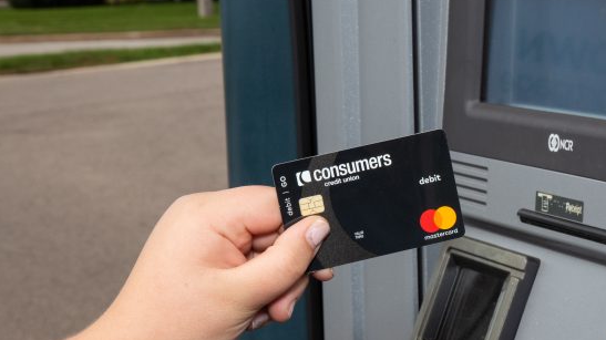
Give me the depth of the black debit card near (373, 197). Give it in cm. Round it. Don't use digits. -> one hundred centimetres
length the black debit card near (373, 197) please
Give it in cm. Round it. Don't use digits. -> nine centimetres
